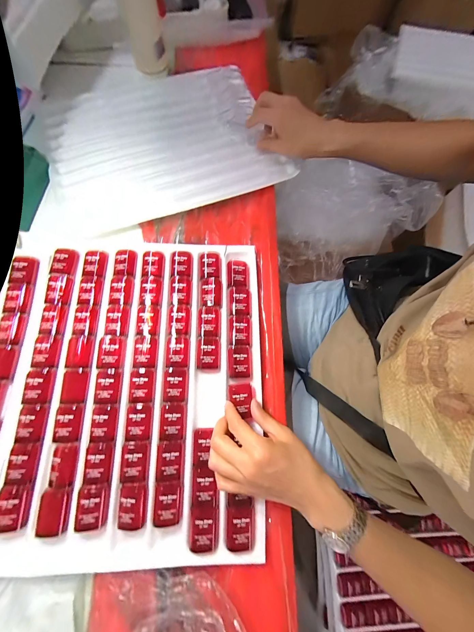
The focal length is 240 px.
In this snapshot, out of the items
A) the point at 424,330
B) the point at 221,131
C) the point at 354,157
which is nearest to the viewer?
the point at 424,330

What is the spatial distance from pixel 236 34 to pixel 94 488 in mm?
815

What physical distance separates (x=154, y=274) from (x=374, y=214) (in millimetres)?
590

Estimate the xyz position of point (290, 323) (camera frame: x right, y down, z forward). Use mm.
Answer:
(94, 13, 417)

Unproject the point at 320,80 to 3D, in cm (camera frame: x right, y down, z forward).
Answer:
(31.7, -89.6, 91.0)

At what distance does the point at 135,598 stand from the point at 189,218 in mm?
479

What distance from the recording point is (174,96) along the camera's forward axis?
0.458 metres

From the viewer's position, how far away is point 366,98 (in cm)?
78.1

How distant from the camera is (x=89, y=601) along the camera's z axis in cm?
25.7

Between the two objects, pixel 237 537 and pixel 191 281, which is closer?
pixel 237 537

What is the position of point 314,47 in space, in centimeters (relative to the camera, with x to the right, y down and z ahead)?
(31.7, -109.8, 97.9)

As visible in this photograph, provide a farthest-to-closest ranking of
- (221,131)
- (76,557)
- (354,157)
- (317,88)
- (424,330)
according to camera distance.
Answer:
(317,88)
(221,131)
(354,157)
(76,557)
(424,330)

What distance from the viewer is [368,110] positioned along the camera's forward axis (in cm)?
78.6

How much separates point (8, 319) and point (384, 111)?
3.696 feet

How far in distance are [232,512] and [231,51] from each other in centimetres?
81.8

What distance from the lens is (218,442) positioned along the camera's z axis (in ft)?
0.840

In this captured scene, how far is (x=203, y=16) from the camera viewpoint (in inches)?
19.05

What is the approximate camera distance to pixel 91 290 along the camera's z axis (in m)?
0.328

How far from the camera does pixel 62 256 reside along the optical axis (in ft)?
1.117

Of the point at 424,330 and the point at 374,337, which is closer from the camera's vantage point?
the point at 424,330

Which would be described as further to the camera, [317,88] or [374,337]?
[317,88]

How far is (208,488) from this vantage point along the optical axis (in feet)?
0.897

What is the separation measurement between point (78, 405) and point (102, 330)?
0.094m
